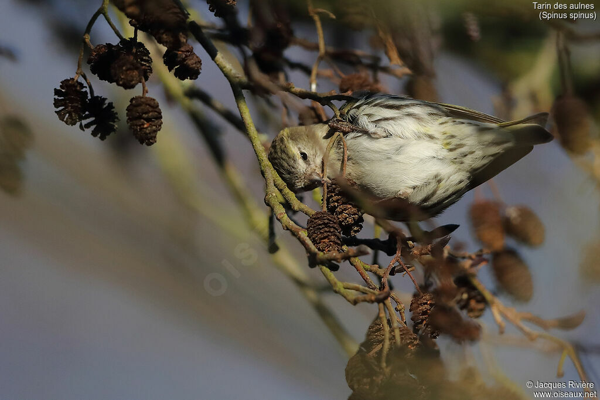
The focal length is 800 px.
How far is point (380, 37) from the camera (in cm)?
29.2
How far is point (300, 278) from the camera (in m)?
0.288
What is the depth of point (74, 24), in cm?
26.4
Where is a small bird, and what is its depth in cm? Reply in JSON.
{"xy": [405, 152], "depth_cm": 28.6}
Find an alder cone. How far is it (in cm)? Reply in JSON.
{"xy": [572, 124], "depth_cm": 28.0}
